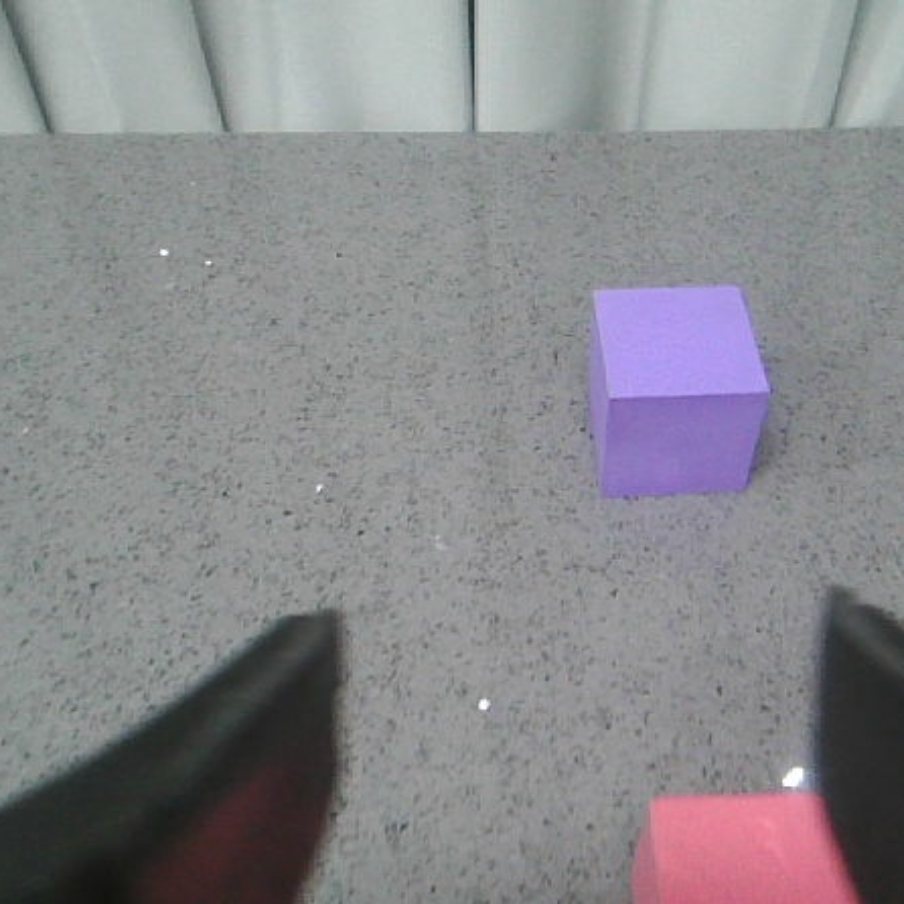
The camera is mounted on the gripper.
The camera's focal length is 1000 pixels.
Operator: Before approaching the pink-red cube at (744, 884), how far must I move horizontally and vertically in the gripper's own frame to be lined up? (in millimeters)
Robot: 45 millimeters to the right, then 121 millimeters down
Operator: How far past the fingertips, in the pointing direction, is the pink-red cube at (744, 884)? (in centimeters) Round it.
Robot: approximately 10 centimeters
